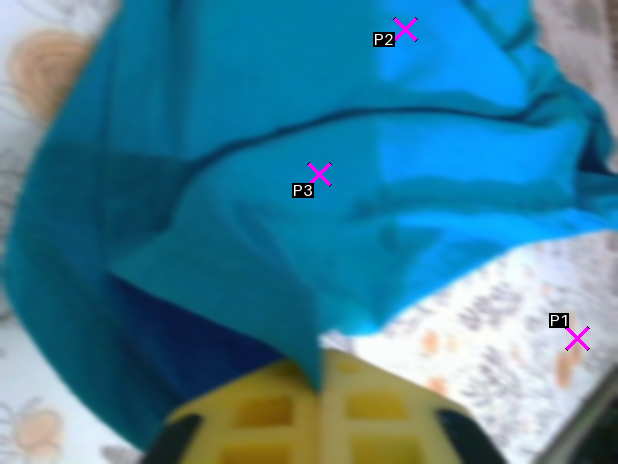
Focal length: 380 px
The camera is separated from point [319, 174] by 20.4 centimetres.
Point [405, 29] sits 23.3 centimetres from the camera.
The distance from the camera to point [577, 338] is 42.3 centimetres.
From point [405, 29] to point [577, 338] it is 39.7 centimetres.
